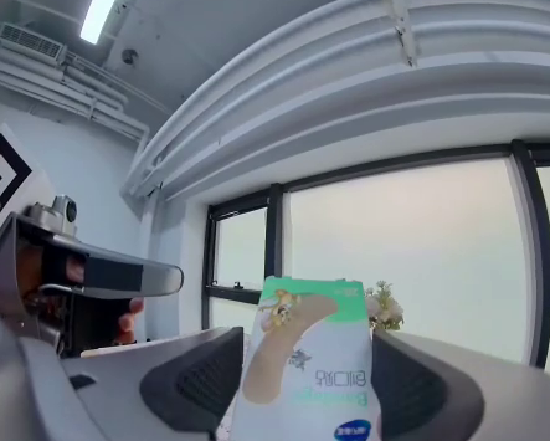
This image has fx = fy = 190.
Looking at the packet located at <308, 372> and the surface at <327, 67>, the camera sits closer to the packet located at <308, 372>.
The distance from the camera to the surface at <225, 364> is 69 mm.
Straight-line distance, the surface at <178, 313> to the packet located at <308, 372>: 1999 mm.
The z-distance from the camera to the surface at <320, 384> is 68 mm.
The range from the camera to the surface at <240, 224> is 1807 mm.
The distance of the surface at <240, 224> from the surface at <327, 67> is about 1428 mm.
